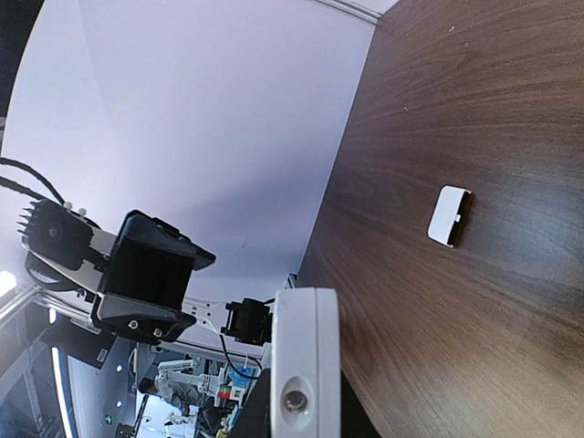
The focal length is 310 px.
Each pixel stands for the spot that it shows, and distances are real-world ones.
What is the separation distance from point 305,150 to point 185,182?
30.1 centimetres

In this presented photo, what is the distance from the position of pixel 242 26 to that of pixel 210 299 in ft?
2.34

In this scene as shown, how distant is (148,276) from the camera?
0.722 ft

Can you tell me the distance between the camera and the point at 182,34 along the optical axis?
2.097ft

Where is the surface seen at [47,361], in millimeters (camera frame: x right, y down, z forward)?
(-3428, 1995, 2976)

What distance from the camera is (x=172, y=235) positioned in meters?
0.25

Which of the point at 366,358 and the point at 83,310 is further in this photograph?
the point at 83,310

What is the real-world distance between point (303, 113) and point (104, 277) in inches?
24.58

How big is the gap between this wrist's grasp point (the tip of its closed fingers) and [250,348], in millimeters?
816

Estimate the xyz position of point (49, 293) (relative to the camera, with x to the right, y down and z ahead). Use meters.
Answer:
(-0.748, 0.231, 0.711)

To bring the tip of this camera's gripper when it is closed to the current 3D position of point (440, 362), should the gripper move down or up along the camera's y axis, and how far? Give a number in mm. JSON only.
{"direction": "down", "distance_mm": 73}

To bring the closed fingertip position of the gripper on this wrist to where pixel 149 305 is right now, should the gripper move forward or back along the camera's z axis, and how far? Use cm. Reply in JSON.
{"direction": "forward", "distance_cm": 8.7}

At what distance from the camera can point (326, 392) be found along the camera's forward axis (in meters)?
0.06

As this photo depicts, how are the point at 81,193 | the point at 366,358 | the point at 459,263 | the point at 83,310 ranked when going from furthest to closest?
the point at 83,310 → the point at 81,193 → the point at 366,358 → the point at 459,263

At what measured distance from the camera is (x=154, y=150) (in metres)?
0.69

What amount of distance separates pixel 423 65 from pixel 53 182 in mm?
893

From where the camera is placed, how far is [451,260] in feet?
0.85

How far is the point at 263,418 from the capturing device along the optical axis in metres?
0.06

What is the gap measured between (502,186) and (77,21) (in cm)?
98.6

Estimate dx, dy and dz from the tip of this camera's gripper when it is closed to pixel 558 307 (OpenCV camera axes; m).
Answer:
(0.165, 0.003, 0.049)

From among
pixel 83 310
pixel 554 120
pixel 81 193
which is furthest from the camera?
pixel 83 310

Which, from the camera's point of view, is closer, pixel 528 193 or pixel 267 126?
pixel 528 193

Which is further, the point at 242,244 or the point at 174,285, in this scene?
the point at 242,244

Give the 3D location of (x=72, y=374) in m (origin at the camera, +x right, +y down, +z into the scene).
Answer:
(-3.499, 2.460, 3.517)

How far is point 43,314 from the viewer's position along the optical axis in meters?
0.73

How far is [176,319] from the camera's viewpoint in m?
0.18

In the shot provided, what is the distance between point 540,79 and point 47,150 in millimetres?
986
